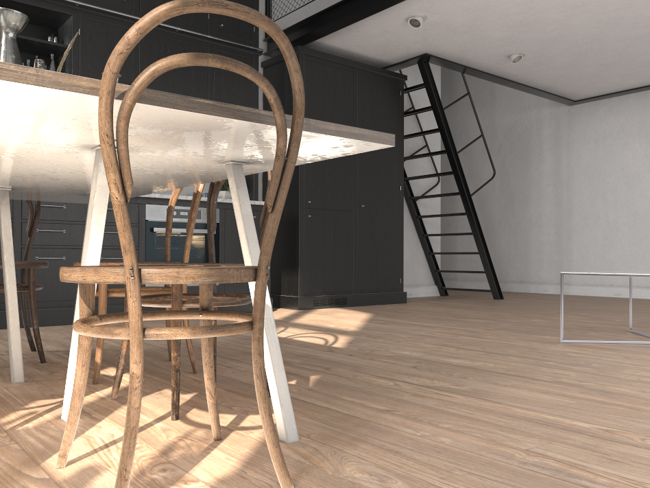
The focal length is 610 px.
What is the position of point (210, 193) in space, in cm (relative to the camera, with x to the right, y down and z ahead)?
(-43, -19, 230)

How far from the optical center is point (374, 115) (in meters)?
6.08

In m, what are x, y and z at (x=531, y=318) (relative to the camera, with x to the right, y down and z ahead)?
(1.62, 0.58, 4.76)

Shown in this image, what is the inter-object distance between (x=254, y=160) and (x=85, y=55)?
3375 millimetres

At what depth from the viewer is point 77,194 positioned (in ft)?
8.98

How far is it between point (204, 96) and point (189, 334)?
430 centimetres

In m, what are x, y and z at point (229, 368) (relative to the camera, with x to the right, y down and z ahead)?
(-0.41, 0.53, 2.58)

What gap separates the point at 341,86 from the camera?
229 inches

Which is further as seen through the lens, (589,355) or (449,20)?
(449,20)

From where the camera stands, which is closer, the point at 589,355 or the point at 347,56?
the point at 589,355

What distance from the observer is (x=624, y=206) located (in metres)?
7.33

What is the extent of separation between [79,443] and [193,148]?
2.62 ft

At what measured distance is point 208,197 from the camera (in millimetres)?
2302

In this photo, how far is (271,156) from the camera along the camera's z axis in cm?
168

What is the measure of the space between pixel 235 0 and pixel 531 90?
12.2ft

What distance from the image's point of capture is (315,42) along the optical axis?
5.67m

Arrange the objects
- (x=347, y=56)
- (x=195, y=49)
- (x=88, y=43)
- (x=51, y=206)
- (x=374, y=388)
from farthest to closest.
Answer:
(x=347, y=56)
(x=195, y=49)
(x=88, y=43)
(x=51, y=206)
(x=374, y=388)

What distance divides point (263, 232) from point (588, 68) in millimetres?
5551

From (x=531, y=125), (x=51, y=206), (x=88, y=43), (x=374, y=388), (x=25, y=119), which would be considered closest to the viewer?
(x=25, y=119)

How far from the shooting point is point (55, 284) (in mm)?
4164

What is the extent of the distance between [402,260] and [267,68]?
2.34 metres

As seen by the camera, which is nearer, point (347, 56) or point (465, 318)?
point (465, 318)

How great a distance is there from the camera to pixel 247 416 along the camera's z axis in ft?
5.87
